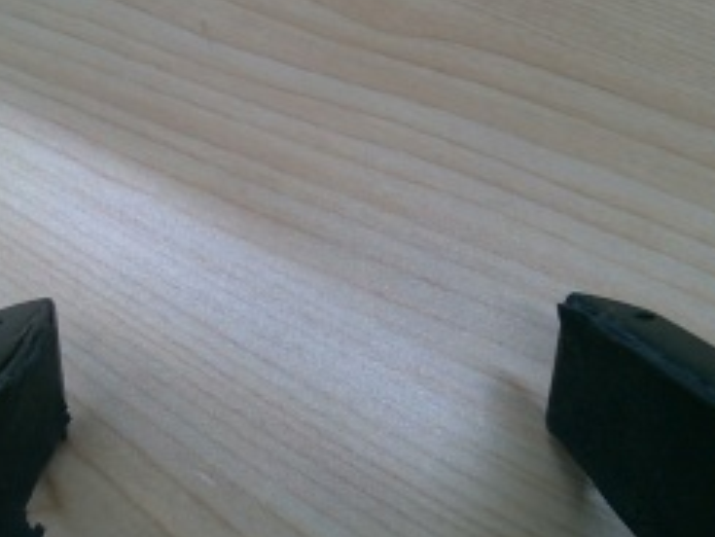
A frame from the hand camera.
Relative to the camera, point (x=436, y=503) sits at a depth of 10 cm.
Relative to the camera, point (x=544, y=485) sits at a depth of 11 cm.
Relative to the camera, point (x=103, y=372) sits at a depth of 10 cm.
